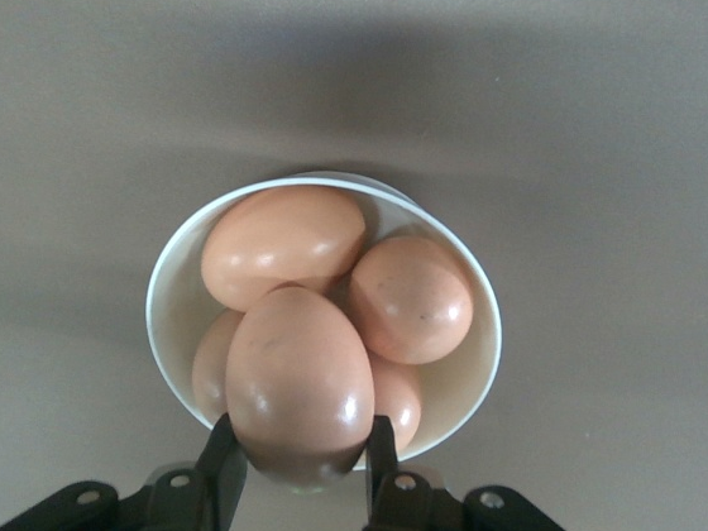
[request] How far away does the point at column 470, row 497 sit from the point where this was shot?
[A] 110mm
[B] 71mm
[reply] [A]
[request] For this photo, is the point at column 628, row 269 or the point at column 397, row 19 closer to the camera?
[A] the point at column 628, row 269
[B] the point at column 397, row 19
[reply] [B]
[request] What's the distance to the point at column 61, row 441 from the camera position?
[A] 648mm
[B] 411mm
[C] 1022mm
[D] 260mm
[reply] [D]
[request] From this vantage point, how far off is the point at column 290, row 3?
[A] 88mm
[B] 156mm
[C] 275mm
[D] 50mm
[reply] [B]
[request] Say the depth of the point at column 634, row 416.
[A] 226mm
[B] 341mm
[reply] [A]
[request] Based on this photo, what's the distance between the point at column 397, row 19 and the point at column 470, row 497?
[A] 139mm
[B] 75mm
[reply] [A]
